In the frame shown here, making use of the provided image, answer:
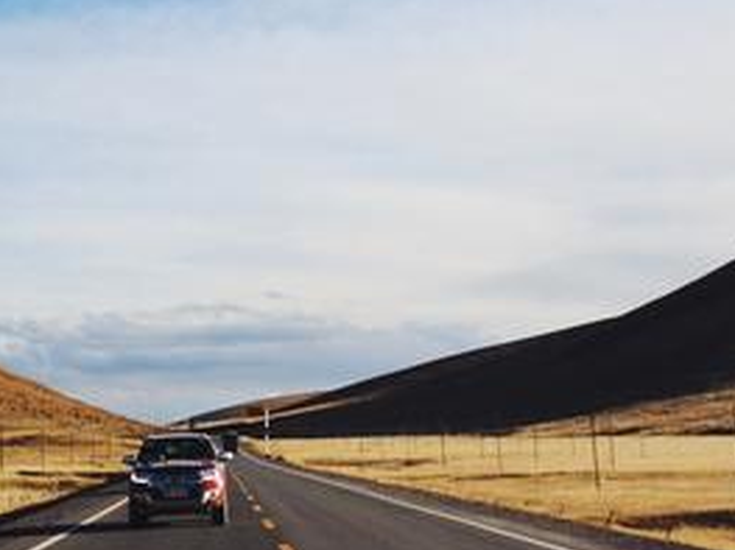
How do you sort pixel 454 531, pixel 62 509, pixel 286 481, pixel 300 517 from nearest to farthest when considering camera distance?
pixel 454 531
pixel 300 517
pixel 62 509
pixel 286 481

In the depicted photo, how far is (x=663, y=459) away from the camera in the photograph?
2993 inches

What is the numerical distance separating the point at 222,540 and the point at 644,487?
30.9 meters

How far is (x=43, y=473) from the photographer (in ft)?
246

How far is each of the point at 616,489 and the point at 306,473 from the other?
52.6ft

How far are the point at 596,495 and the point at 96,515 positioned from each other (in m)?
17.9

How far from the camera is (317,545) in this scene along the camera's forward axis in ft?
65.3

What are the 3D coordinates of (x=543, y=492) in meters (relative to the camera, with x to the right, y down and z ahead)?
(5.37, 6.67, 44.86)

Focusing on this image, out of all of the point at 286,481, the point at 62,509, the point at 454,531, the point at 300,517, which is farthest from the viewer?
the point at 286,481

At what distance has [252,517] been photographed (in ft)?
88.4

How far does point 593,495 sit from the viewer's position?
42607 mm

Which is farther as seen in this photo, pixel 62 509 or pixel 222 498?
pixel 62 509

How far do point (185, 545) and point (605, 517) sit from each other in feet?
46.3

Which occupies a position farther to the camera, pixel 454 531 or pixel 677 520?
pixel 677 520

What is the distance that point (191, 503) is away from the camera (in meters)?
24.7

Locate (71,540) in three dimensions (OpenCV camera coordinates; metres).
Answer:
(-4.45, 3.99, 21.85)

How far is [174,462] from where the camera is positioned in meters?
25.7

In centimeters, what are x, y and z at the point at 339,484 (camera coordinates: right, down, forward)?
(-87, 648, 4521)

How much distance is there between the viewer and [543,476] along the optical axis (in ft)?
195

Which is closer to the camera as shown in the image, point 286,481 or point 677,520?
point 677,520

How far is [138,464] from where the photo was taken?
25.7 m

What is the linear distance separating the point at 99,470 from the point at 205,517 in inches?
2077

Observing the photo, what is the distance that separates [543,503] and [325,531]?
611 inches
